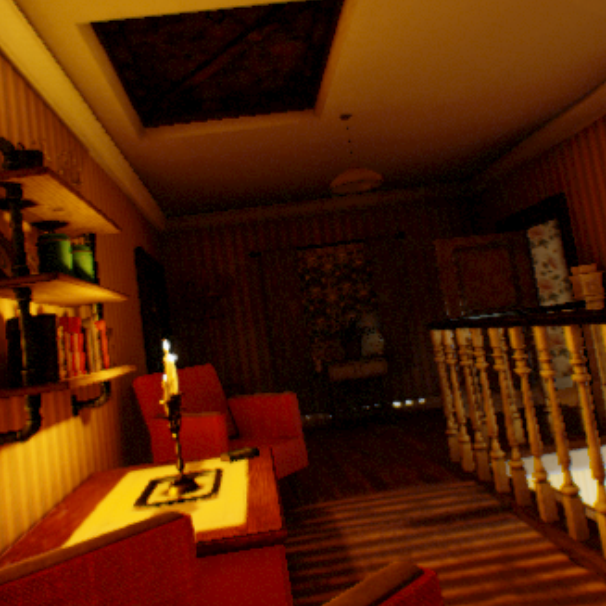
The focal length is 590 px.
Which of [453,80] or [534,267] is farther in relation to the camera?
[534,267]

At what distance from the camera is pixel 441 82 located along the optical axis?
4.82m

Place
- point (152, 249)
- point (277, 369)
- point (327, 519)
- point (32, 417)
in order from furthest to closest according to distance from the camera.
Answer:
point (277, 369) > point (152, 249) > point (327, 519) > point (32, 417)

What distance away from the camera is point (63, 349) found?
2611mm

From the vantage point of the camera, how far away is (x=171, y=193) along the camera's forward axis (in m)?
7.09

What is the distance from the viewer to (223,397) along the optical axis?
17.0ft

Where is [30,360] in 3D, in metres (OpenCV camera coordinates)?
(-1.09, 0.22, 2.35)

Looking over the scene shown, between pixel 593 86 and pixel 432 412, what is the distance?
15.0 feet

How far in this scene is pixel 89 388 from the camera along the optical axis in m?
3.87

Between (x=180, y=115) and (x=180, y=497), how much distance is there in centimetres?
352

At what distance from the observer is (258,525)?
2.26 metres

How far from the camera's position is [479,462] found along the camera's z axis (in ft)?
15.8

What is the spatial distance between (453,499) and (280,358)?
4319 mm

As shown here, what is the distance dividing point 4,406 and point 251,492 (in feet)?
3.75

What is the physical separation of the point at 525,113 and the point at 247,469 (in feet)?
15.5

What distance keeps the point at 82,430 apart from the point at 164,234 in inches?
202

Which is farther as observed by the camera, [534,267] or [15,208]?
[534,267]

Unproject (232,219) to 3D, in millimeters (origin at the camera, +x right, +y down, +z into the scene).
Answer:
(-1038, -1224, 8474)

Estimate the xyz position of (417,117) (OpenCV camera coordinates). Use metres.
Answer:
(1.09, -1.79, 5.62)

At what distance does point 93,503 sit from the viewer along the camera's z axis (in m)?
2.92

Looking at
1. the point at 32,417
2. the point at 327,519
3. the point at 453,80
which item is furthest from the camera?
the point at 453,80

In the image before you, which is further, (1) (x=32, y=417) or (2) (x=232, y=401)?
(2) (x=232, y=401)

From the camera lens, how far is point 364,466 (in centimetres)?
578
